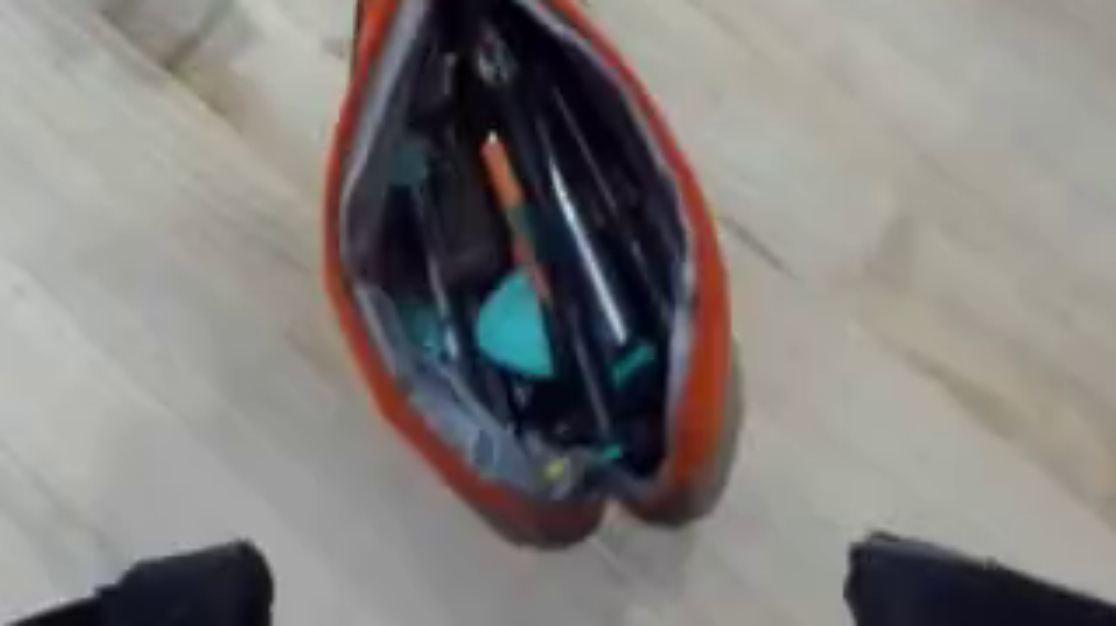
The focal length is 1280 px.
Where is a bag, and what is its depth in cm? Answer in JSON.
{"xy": [523, 250], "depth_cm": 41.7}
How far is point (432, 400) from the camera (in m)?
0.371
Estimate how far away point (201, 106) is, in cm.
47.5
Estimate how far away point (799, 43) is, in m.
0.468
